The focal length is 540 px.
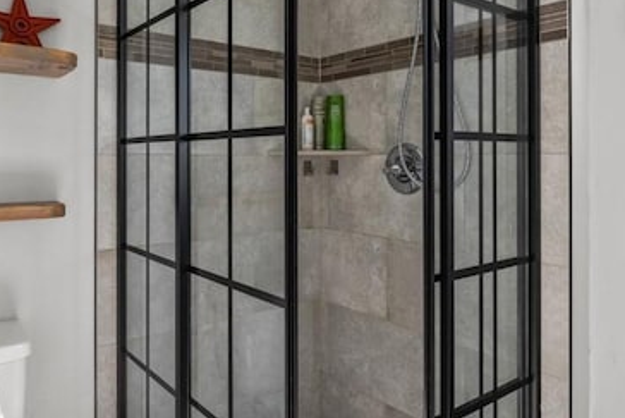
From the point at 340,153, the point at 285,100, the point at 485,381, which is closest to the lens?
the point at 285,100

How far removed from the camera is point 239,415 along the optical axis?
4.25 ft

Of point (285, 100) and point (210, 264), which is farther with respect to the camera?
point (210, 264)

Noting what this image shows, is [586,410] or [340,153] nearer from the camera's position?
[586,410]

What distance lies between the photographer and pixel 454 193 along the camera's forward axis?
1358mm

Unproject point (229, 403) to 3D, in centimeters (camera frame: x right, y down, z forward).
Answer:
(-20, 46, 133)

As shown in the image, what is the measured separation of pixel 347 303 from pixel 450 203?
3.01ft

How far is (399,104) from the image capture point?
1.89m

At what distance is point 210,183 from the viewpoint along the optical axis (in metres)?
1.32

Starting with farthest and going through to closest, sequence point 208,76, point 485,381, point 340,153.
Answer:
point 340,153 > point 485,381 > point 208,76

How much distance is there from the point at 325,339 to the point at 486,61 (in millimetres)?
1293

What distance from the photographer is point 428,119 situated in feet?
4.22

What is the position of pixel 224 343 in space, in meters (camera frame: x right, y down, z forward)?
(-0.22, 0.32, 1.33)

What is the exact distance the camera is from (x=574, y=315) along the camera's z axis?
5.18ft

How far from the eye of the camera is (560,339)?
5.23ft

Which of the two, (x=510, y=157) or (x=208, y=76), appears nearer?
(x=208, y=76)

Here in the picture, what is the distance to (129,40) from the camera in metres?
1.56

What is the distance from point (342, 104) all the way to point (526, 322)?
93 cm

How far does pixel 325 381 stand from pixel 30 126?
4.97 feet

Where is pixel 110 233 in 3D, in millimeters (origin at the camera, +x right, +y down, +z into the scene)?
(-632, 75, 1647)

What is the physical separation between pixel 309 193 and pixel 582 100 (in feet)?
3.37

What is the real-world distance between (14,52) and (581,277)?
1.56m

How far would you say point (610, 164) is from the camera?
1475mm
